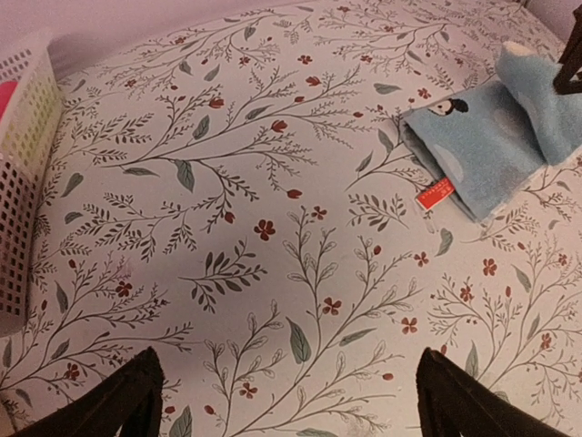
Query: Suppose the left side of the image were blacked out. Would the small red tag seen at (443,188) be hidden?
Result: no
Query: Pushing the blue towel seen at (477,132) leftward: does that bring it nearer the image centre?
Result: yes
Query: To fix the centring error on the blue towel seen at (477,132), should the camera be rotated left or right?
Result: right
